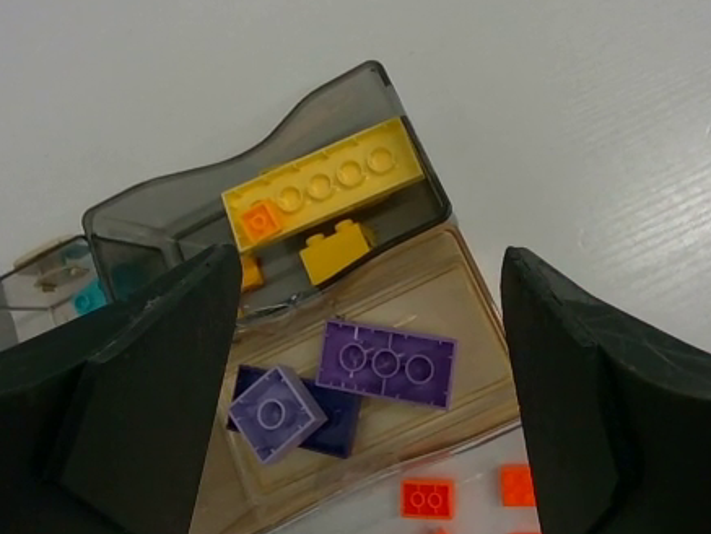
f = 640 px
To keep the purple brick at (366,360) from colliding with the small orange plastic brick at (514,477), which sideways direction in the image should it not be moved, left or right?
A. left B. right
Answer: B
Which would a vertical shutter slit moving right-to-left across the frame expose last, the small orange plastic brick at (514,477) or the purple brick at (366,360)?
A. the purple brick B. the small orange plastic brick
Answer: A
Once the picture is rotated 180 degrees, which would have the smaller top-origin y pixel value, the purple brick at (366,360) or the small orange plastic brick at (514,477)?
A. the small orange plastic brick B. the purple brick
Answer: A
